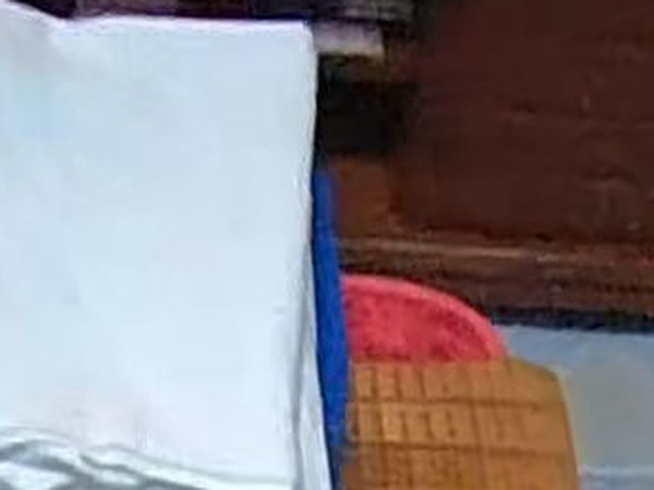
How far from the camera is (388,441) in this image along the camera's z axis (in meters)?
0.88

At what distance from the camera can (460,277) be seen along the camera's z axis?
1.69m

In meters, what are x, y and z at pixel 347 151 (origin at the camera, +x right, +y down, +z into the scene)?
(0.021, -0.096, 1.552)

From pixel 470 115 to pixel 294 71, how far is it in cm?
83.5

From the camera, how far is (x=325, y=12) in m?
1.52

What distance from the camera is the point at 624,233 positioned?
68.17 inches

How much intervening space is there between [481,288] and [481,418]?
0.81 metres

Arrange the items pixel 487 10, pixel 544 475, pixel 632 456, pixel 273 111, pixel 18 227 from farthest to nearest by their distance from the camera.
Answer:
pixel 632 456
pixel 487 10
pixel 544 475
pixel 273 111
pixel 18 227

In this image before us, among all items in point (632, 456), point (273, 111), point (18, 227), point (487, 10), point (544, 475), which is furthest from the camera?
point (632, 456)

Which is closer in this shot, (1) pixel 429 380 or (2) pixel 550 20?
(1) pixel 429 380

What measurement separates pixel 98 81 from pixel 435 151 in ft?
2.94

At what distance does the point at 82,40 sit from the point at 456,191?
3.067 feet

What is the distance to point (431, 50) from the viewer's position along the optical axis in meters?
1.52

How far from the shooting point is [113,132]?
28.11 inches

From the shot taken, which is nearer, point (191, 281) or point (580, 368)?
point (191, 281)

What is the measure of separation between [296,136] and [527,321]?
1.03 m

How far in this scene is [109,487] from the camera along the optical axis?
1.827ft

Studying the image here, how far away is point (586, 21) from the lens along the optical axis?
153.0 cm

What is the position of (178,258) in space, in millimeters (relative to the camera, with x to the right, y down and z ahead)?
(-69, 6, 698)

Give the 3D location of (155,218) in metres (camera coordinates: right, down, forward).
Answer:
(-0.080, -0.012, 0.705)

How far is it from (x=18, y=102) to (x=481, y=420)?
356 mm

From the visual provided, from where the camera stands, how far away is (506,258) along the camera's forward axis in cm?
170.1

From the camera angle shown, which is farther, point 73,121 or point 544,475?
point 544,475
